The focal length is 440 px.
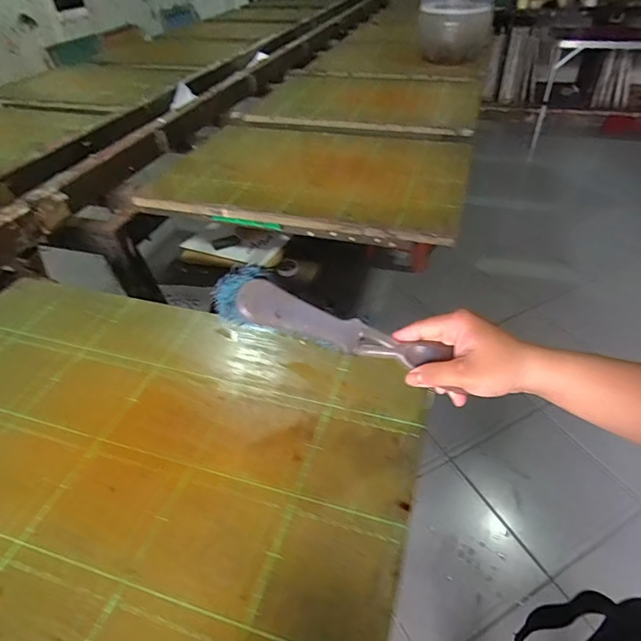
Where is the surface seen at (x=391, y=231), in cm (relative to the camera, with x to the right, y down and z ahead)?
(11.5, -14.4, 70.3)

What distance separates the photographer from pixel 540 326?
5.729ft

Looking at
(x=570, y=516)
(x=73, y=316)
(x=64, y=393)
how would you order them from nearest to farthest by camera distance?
(x=64, y=393)
(x=73, y=316)
(x=570, y=516)

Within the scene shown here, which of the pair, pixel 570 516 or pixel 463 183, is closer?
pixel 463 183

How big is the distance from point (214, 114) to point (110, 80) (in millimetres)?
464

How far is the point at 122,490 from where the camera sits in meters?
0.391

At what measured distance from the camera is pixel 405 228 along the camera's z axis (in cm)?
70.1

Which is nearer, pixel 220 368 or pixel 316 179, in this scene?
pixel 220 368

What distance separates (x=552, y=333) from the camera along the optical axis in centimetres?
175.1

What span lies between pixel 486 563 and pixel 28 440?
1.164 m

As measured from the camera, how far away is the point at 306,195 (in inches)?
31.54

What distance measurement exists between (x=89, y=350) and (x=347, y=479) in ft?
1.125

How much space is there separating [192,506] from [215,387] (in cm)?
13.2

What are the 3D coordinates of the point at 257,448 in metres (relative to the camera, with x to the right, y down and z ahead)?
(-0.060, 0.123, 0.417)

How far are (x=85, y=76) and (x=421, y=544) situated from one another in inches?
70.26

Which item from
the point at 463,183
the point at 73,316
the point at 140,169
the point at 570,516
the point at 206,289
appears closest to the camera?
the point at 73,316

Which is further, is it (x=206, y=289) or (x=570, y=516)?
(x=206, y=289)

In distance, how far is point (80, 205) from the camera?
87.4 cm

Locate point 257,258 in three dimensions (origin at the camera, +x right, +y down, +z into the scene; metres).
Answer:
(-0.264, -0.259, 1.837)

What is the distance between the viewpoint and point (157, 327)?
55.0 centimetres

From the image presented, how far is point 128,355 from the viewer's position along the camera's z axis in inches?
20.31

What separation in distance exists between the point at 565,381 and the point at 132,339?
46.6 centimetres

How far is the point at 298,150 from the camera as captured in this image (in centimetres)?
95.8
